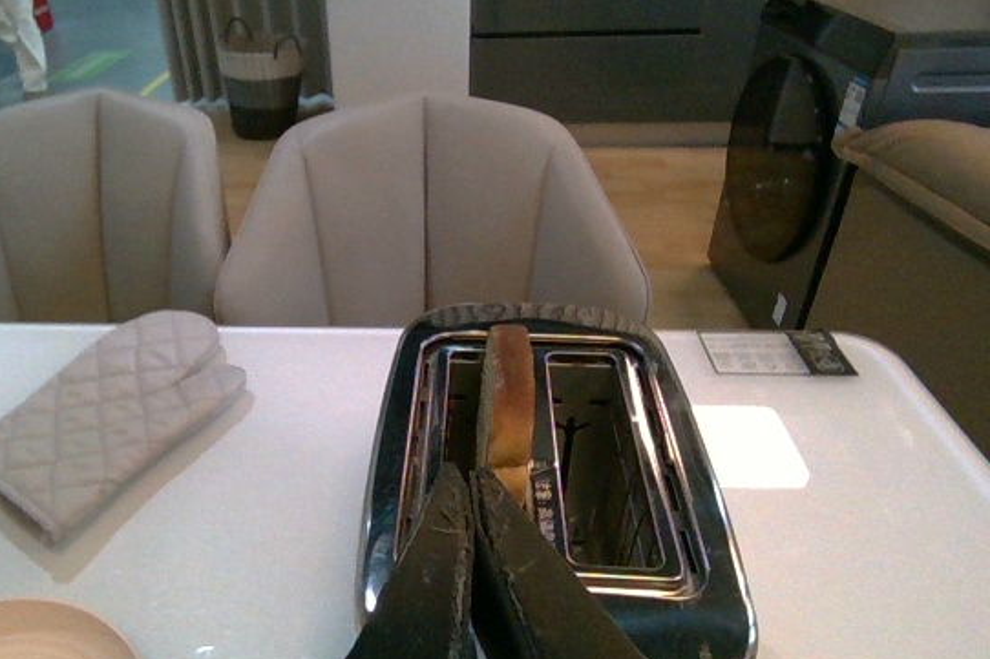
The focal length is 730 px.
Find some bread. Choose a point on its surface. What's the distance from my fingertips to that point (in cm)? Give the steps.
Where the fingertips would meet: pixel (463, 491), depth: about 10.0 cm
Bread: pixel (508, 400), depth: about 31.7 cm
Ahead = object depth - fingertip depth = 31.7 - 10.0 = 21.7 cm
Right of the fingertips: about 3.7 cm
Down from the fingertips: about 0.9 cm
Total distance = sqrt(ahead^2 + right^2 + down^2) = sqrt(21.7^2 + 3.7^2 + 0.9^2) = 22.0 cm
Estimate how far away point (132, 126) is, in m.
0.937
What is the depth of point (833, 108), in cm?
167.8
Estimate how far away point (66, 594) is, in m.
0.501
